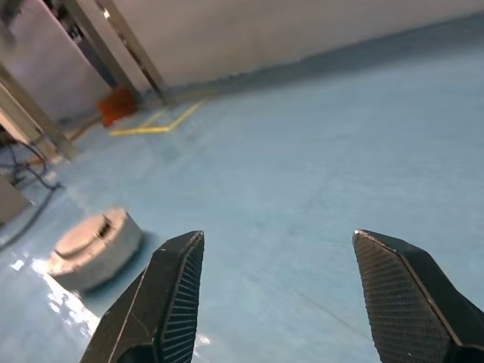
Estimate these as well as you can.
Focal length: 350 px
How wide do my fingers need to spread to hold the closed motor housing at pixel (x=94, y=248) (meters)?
0.088 meters.

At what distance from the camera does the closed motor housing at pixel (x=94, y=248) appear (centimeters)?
31.8 centimeters.

